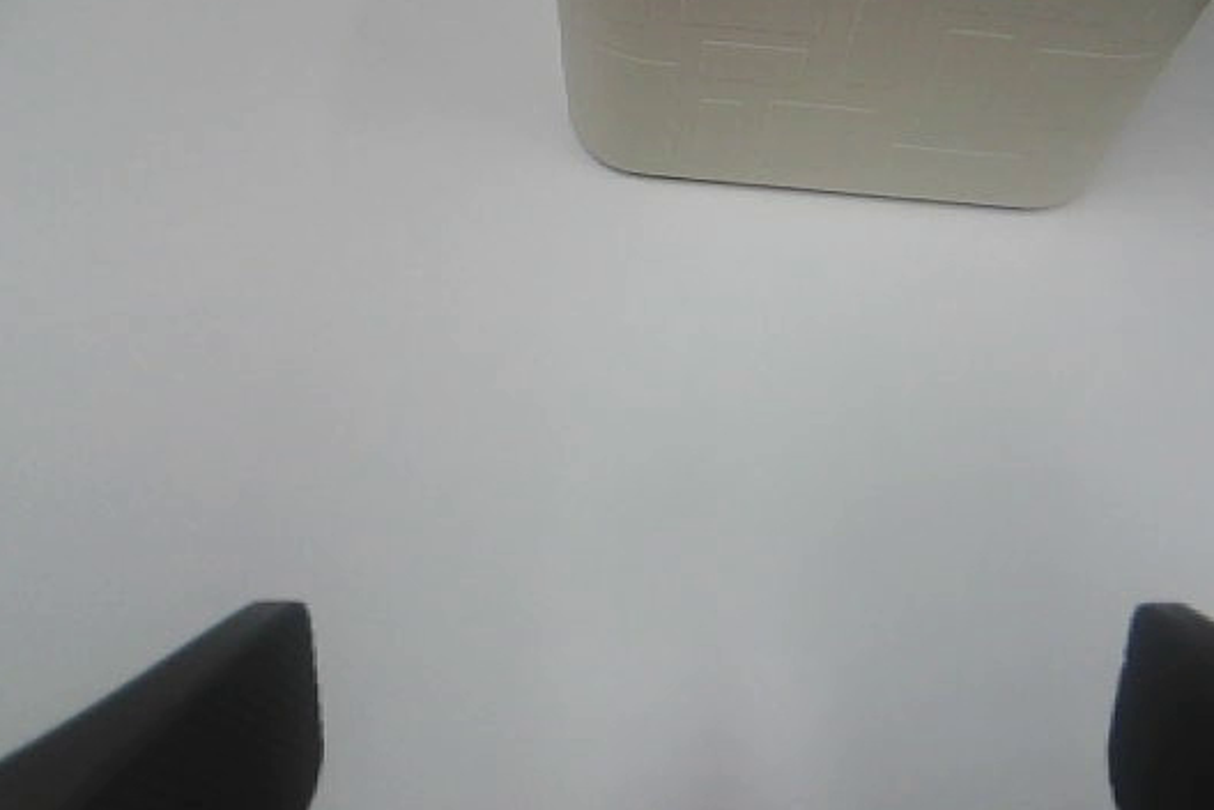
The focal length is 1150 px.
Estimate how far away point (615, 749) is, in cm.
32.4
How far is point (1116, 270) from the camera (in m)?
0.462
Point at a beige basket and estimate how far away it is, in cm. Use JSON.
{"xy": [890, 24], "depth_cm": 36.3}
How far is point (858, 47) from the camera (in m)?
0.373
